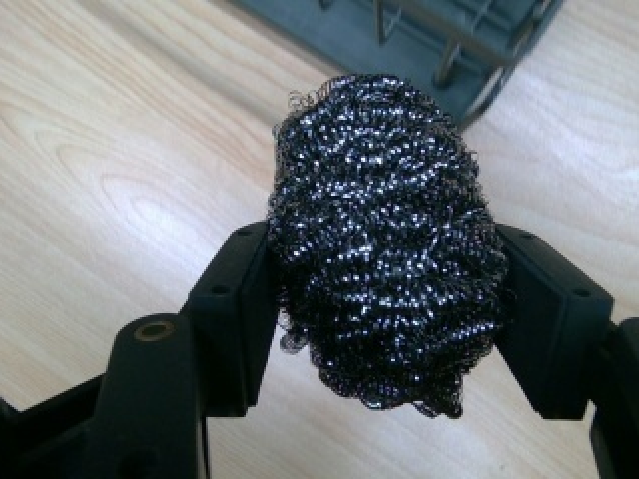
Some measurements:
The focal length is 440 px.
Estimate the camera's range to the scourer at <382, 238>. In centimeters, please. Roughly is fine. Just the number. 7
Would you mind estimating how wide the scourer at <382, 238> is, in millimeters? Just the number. 41
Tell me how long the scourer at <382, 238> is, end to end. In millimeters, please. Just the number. 58
